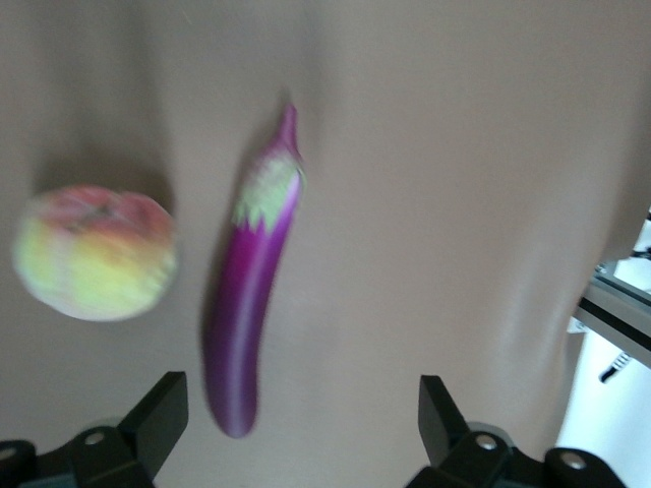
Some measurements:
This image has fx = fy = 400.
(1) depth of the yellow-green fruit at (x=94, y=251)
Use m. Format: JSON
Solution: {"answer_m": 0.185}
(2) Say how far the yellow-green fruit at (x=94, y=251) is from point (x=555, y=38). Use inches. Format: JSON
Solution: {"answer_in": 12.5}
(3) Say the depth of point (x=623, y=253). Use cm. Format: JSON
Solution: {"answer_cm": 35.7}
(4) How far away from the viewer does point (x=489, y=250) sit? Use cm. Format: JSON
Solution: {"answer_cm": 32.4}
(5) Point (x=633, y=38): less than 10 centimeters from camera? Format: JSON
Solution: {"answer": false}
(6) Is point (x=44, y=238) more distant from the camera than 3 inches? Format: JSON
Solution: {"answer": true}
